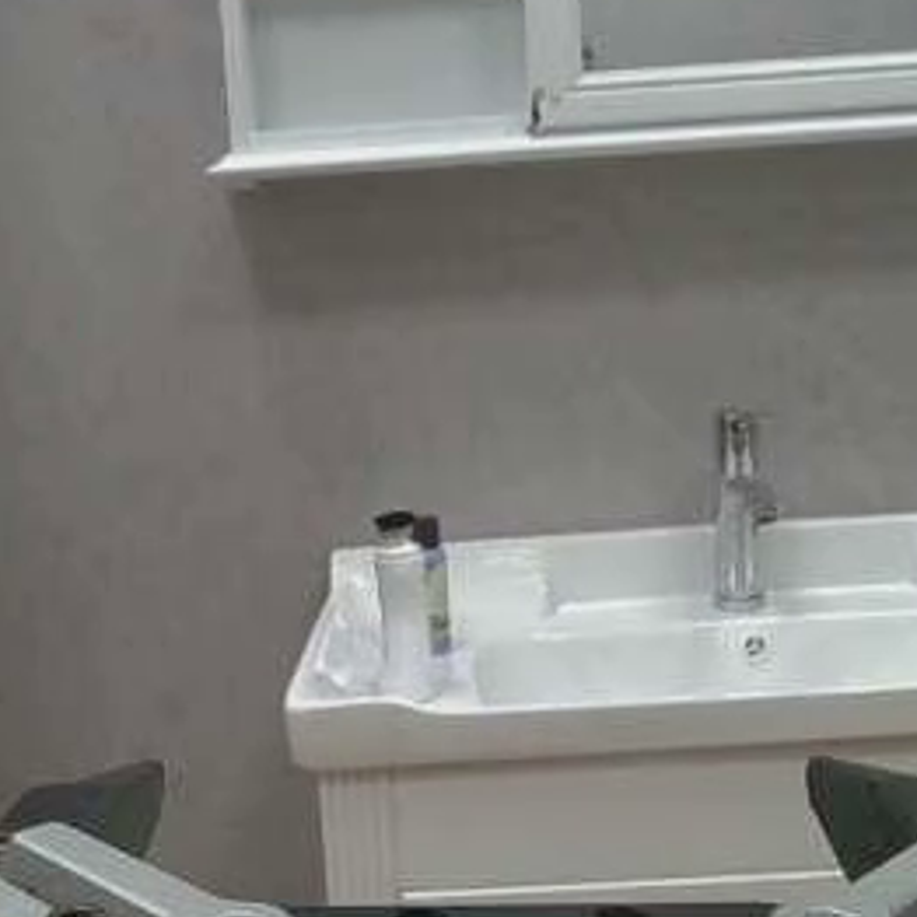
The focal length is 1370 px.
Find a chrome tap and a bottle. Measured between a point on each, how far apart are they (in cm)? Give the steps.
Chrome tap: pixel (743, 495), depth ≈ 127.4 cm
Bottle: pixel (400, 565), depth ≈ 103.4 cm
Difference across the image ≈ 31.8 cm
Depth difference = 127.4 - 103.4 = 24.0 cm
Distance = √(difference across the image² + depth difference²) = √(31.8² + 24.0²) = 39.8 cm
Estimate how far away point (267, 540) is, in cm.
138.2
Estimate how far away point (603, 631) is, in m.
1.279
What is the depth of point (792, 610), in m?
1.299
